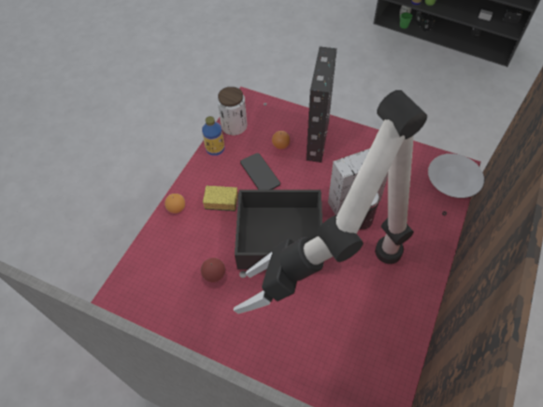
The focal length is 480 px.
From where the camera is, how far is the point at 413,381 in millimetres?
1193

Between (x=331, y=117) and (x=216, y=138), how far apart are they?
0.42 metres

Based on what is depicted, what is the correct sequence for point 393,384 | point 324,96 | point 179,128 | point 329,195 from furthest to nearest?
point 179,128 > point 329,195 > point 324,96 > point 393,384

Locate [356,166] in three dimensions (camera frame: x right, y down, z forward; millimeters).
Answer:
(233, -102, 1313)

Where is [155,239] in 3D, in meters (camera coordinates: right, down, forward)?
(-0.345, 0.109, 1.435)

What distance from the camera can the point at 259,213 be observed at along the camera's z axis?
1473mm

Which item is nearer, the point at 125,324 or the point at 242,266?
the point at 125,324

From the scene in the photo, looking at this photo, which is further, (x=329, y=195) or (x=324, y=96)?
(x=329, y=195)

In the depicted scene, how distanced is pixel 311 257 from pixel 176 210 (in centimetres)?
66.7

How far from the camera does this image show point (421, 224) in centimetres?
144.2

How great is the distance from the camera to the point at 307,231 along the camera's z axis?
4.706 feet

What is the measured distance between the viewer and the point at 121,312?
1312 millimetres

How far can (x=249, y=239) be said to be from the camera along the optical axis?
4.677 ft

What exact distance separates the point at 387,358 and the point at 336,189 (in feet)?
1.56

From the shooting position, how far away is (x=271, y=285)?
2.999 feet

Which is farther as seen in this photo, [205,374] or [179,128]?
[179,128]

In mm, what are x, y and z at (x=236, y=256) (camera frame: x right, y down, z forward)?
(-94, 145, 1309)

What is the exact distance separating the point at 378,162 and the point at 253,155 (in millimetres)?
804

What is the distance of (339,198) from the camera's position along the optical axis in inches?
54.29

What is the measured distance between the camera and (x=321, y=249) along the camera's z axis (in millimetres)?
878

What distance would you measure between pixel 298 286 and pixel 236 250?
203 mm

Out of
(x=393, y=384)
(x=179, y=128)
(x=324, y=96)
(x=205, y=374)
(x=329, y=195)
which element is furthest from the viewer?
(x=179, y=128)

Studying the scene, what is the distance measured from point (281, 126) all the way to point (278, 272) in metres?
0.85
